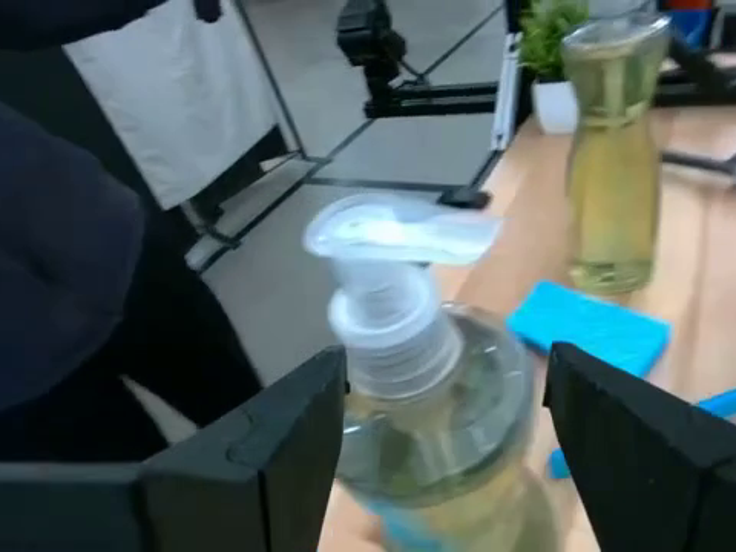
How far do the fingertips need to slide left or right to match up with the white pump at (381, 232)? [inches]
left: 0.5 in
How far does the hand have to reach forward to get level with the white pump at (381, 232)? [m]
~0.008 m
